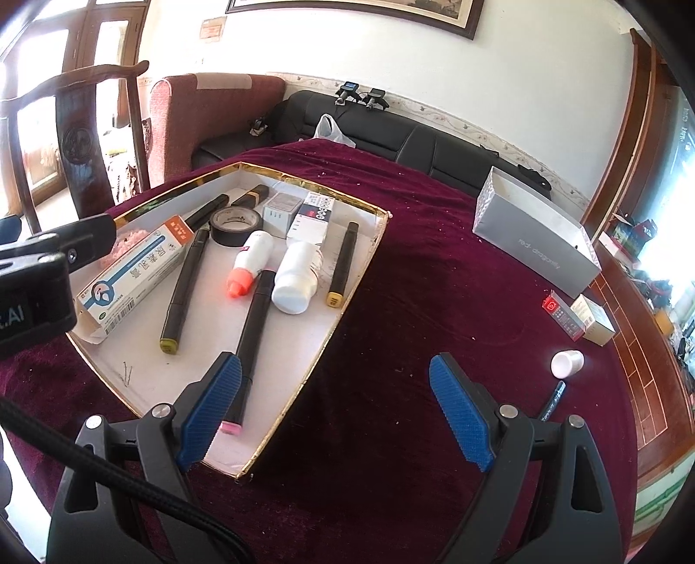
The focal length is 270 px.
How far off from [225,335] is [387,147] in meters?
1.457

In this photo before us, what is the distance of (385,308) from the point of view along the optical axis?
0.254 m

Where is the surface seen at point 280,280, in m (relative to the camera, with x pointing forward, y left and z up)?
(0.206, 0.041, 0.003)

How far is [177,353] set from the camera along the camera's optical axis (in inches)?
6.45

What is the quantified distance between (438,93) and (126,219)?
1.760m

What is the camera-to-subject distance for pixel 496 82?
1.050m

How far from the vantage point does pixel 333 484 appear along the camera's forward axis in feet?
0.426

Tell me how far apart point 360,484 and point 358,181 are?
482 millimetres

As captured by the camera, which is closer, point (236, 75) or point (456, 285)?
point (456, 285)

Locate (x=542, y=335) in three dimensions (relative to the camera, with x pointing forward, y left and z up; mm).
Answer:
(285, -292, -70)

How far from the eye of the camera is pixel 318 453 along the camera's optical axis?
0.144 metres

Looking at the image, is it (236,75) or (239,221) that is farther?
(236,75)

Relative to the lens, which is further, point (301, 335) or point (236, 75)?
point (236, 75)

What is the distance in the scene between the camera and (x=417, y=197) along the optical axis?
50.0cm

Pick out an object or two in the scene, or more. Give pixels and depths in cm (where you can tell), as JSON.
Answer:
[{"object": "gold-rimmed white tray", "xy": [361, 269]}, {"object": "grey open box", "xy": [534, 234], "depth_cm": 38.2}, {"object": "black tape roll", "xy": [237, 224]}, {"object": "orange-capped bottle", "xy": [252, 265], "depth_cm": 22.0}, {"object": "white cap", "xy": [567, 362]}, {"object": "pen", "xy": [552, 401]}]

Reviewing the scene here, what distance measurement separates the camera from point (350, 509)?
0.390 feet

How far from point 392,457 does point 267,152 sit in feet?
1.778

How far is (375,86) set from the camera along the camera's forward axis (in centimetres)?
135.4
